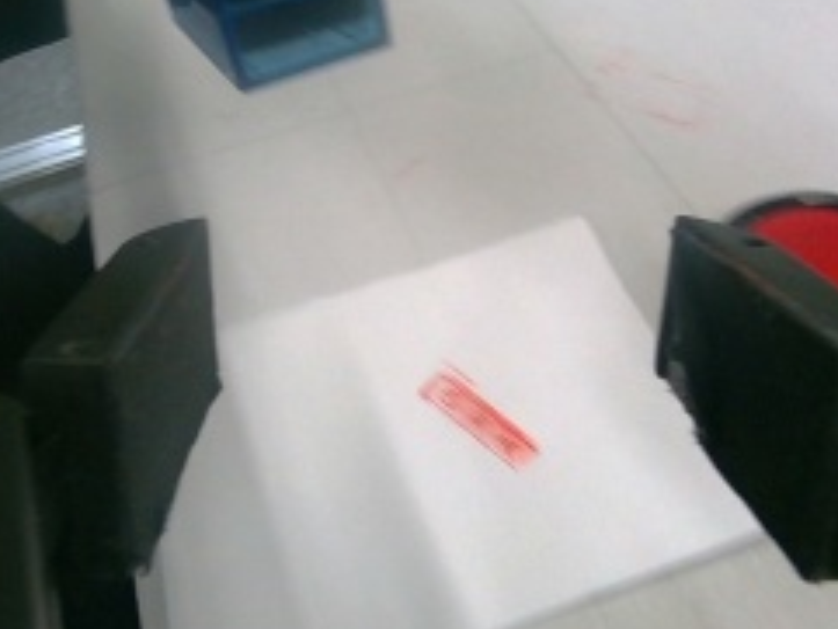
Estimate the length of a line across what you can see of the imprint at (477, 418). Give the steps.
Real size ~ 3.6 cm
Edges: (431, 376), (527, 462)
Size in the image = sqrt((527 - 431)**2 + (462 - 376)**2) = 129 px
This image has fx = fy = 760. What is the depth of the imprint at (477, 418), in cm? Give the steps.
Depth = focal length * real size / size in the image = 760 * 3.6 / 129 = 21.2 cm
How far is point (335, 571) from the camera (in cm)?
19.3
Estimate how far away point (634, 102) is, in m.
0.29
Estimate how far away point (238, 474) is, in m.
0.21
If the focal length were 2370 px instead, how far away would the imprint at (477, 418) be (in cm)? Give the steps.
Depth = focal length * real size / size in the image = 2370 * 3.6 / 129 = 66.1 cm
